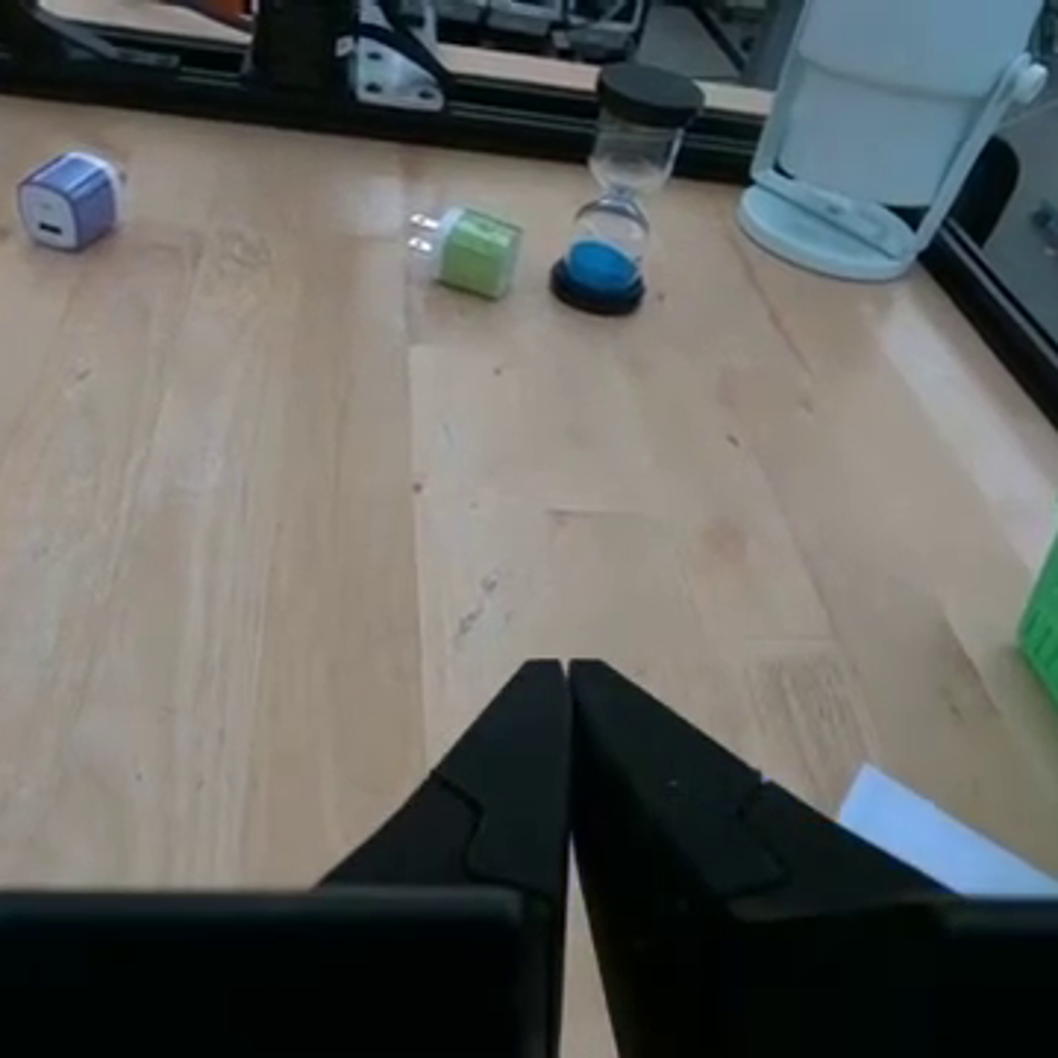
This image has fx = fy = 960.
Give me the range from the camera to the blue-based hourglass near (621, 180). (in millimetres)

around 416 millimetres

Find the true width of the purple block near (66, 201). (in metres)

around 0.042 metres

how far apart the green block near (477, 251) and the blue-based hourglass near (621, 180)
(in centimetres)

around 7.0 centimetres

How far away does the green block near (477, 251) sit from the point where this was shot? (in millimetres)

around 428 millimetres

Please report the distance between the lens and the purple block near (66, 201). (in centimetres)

around 40.1 centimetres

